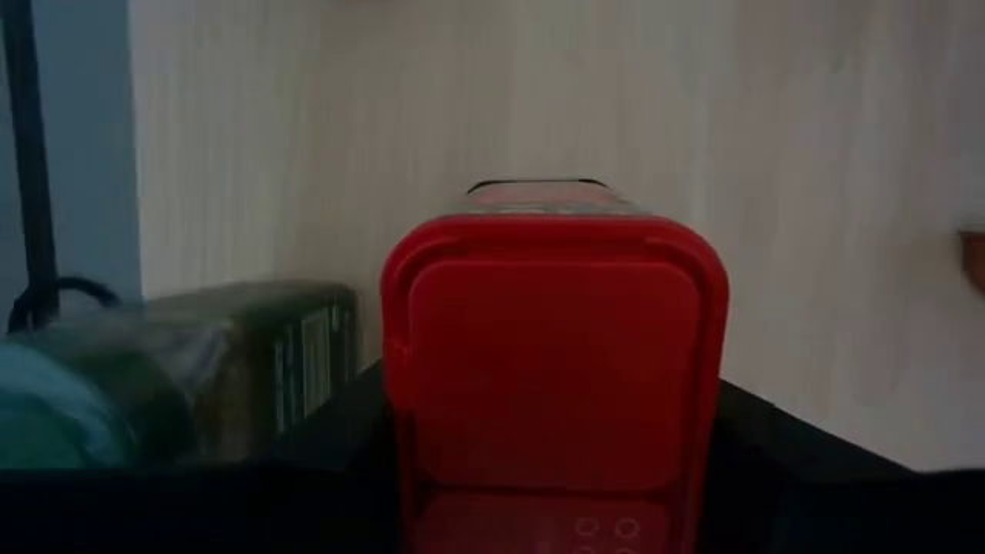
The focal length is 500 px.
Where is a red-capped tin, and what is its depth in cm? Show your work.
Position in the image: (554, 370)
Edge pixels: (383, 366), (719, 366)
Apparent size = 719 − 383 = 336 px
True size ≈ 4.6 cm
Distance from the camera = focal length × true size / apparent size = 500 × 4.6 / 336 = 6.8 cm
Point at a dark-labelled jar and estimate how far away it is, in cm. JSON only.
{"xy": [231, 370], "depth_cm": 9.3}
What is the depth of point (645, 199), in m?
0.146
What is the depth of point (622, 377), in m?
0.068
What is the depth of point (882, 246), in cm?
17.8
